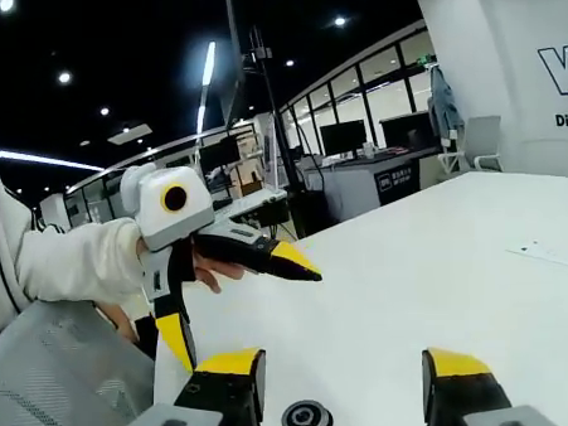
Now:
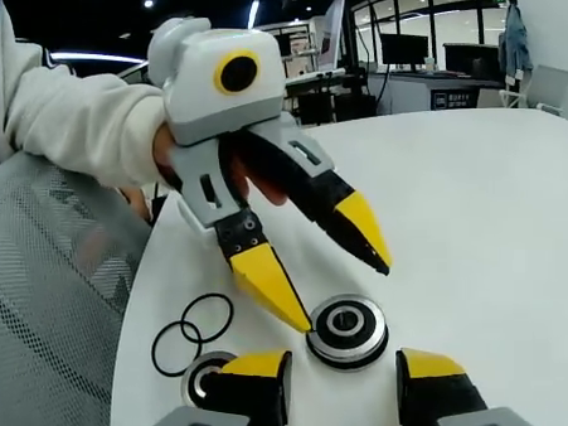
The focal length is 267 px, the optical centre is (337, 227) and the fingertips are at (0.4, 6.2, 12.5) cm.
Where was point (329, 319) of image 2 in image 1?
[293, 416]
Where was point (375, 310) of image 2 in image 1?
[320, 408]
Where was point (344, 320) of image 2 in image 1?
[302, 416]
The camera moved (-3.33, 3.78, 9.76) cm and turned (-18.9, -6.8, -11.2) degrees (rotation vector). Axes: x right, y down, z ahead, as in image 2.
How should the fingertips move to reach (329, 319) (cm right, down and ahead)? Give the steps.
Same point in image 1: (293, 416)
Lens distortion: too large to triangulate
Depth by eye ~ 13.2 cm
Right of the camera ~ -0.4 cm
Down from the camera ~ 4.8 cm
From the fingertips = (right, down, depth) - fingertips = (-0.4, 4.8, 13.2) - (0.4, 6.2, 12.5) = (-0.8, -1.4, 0.7) cm
Is that point where the fingertips would close? maybe
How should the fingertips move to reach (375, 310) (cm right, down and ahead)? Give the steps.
Same point in image 1: (320, 408)
Lens distortion: too large to triangulate
Depth by eye ~ 13.5 cm
Right of the camera ~ 2.0 cm
Down from the camera ~ 4.4 cm
From the fingertips = (right, down, depth) - fingertips = (2.0, 4.4, 13.5) - (0.4, 6.2, 12.5) = (1.6, -1.8, 1.0) cm
Is that point where the fingertips would close? maybe
